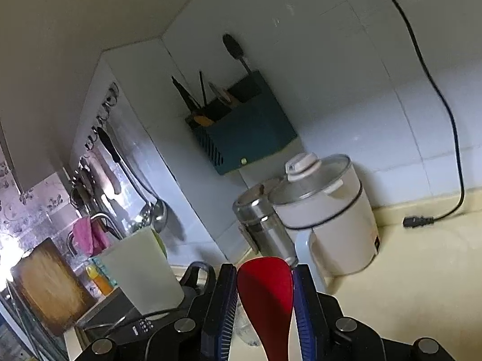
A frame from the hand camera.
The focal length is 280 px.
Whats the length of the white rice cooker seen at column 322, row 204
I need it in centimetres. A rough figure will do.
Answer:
24 centimetres
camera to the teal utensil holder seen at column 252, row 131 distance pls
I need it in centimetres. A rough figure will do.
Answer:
54 centimetres
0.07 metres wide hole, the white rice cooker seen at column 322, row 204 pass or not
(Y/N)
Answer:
N
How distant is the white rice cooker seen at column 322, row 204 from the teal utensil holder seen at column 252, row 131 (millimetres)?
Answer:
217 millimetres
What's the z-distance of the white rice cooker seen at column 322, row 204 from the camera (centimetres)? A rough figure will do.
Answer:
43 centimetres
